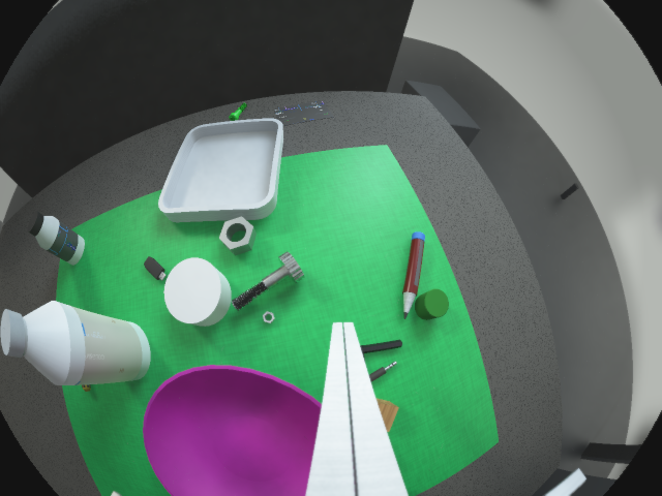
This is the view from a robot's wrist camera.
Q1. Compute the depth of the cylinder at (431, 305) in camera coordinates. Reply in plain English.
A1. 19.7 cm.

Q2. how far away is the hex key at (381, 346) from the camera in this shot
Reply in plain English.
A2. 19.3 cm, roughly.

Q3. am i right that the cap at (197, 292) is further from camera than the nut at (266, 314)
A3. nope

